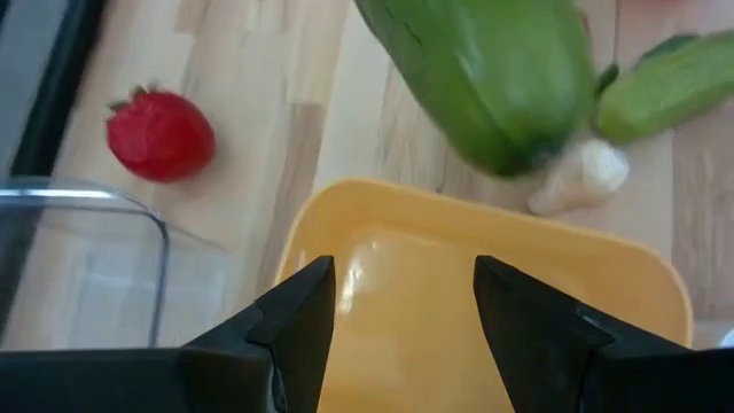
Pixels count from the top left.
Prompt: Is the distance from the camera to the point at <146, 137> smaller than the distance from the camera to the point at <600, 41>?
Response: Yep

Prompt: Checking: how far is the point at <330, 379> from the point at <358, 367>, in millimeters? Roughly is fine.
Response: 21 millimetres

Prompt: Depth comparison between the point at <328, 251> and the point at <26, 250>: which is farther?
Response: The point at <26, 250>

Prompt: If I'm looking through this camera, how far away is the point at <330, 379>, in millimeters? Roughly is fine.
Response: 257 millimetres

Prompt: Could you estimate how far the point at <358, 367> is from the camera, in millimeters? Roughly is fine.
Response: 259 millimetres

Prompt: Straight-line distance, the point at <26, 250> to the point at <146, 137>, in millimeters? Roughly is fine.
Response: 167 millimetres

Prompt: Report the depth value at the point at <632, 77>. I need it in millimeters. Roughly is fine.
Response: 251 millimetres

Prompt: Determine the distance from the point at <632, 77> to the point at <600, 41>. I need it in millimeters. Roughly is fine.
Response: 63 millimetres

